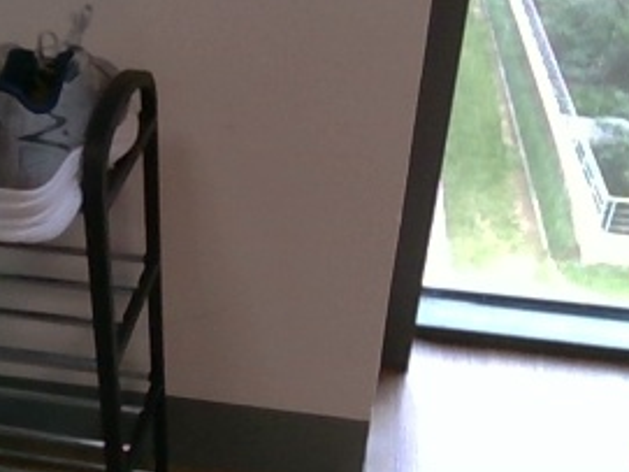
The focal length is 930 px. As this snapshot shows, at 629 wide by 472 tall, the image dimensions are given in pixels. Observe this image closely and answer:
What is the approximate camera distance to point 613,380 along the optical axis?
4.511ft

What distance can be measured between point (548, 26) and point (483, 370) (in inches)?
18.98

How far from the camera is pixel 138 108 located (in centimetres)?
76.5

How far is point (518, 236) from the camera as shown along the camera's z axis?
1.354 meters

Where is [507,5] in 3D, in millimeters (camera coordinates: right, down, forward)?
(231, -280, 1183)

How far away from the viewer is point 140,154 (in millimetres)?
813

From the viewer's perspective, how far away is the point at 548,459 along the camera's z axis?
4.011ft

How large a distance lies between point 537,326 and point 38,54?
3.119 ft

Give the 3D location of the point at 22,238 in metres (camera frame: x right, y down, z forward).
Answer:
(-0.220, 0.001, 0.676)

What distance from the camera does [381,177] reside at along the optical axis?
2.872 feet

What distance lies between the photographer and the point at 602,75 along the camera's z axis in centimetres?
122.6

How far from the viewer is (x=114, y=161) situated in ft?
2.534

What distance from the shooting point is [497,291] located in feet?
4.614

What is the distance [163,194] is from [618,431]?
2.429ft

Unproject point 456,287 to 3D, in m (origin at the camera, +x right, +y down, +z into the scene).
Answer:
(0.204, 0.076, 1.405)
